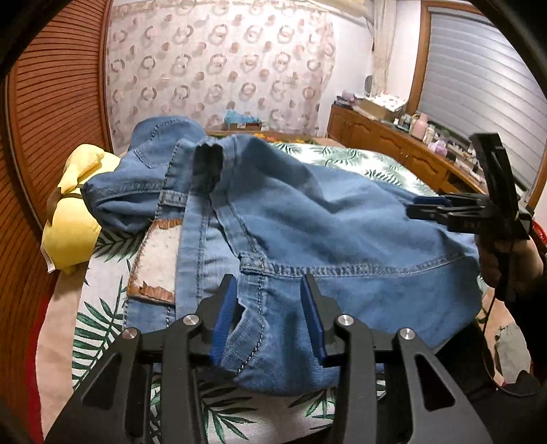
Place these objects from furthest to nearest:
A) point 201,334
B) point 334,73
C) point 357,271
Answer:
point 334,73
point 357,271
point 201,334

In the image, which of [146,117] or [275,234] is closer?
[275,234]

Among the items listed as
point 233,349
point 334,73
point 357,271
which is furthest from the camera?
point 334,73

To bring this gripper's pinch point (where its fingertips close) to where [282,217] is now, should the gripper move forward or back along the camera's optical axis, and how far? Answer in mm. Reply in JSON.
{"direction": "forward", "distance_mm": 24}

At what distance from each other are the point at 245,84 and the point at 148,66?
2.943 ft

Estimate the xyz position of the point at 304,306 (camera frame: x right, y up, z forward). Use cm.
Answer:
(1.8, -3.9, 10.1)

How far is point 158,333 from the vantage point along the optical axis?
7.0cm

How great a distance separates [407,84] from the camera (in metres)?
1.266

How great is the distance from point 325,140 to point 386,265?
1.452m

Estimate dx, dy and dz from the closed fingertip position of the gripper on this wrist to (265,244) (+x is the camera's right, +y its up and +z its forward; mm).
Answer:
(-1, 25, 9)

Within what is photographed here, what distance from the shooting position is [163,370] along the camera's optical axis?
0.048 meters

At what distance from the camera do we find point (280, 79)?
1580 mm

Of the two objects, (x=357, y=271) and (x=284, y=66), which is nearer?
(x=357, y=271)

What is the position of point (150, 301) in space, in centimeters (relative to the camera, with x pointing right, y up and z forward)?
(-7.0, -4.3, 10.7)

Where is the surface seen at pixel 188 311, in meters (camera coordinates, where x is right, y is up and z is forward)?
(-0.045, -0.046, 0.108)

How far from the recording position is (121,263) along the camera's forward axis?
6.38 inches

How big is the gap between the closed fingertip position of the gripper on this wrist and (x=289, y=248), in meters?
0.029

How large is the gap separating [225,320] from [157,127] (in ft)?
1.111

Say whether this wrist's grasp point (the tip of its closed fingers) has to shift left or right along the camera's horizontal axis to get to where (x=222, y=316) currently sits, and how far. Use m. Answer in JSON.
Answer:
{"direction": "left", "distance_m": 0.018}

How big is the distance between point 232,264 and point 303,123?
6.976 ft

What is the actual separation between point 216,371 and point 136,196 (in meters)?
0.166

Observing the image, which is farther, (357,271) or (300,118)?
(300,118)

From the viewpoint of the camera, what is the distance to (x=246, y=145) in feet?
0.521

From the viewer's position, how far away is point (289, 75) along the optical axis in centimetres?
156.3

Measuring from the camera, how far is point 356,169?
1.282ft

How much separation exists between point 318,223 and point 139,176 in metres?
0.170

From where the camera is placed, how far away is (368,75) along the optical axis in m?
1.657
